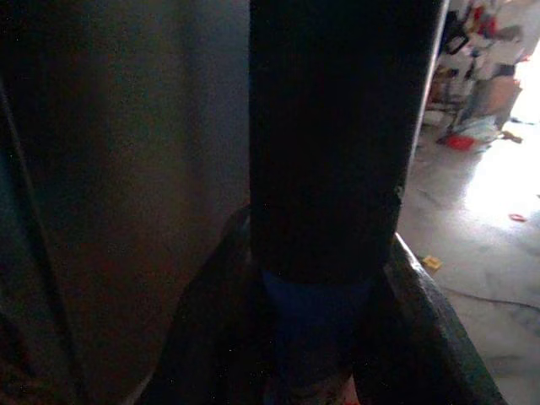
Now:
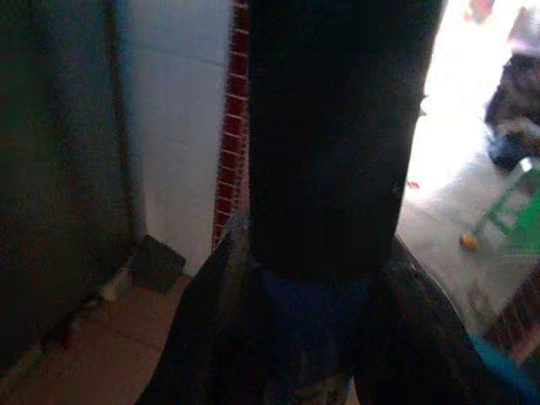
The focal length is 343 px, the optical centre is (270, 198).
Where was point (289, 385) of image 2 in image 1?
on the gripper
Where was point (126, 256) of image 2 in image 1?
hidden
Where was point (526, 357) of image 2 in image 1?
out of view
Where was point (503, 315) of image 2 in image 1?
out of view
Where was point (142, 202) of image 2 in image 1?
hidden
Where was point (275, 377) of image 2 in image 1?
on the gripper
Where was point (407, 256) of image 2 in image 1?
on the gripper
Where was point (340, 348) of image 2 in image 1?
on the gripper
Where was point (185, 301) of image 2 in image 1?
on the gripper
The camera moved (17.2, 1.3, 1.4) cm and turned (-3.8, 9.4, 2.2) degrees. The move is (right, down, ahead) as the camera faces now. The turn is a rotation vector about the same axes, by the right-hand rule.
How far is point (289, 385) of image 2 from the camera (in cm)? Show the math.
Same point in image 1: it moves with the camera, so can't triangulate
Depth ≈ 7.2 cm
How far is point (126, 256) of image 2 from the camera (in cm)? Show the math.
Same point in image 1: hidden, so can't triangulate
Depth ≈ 106.7 cm
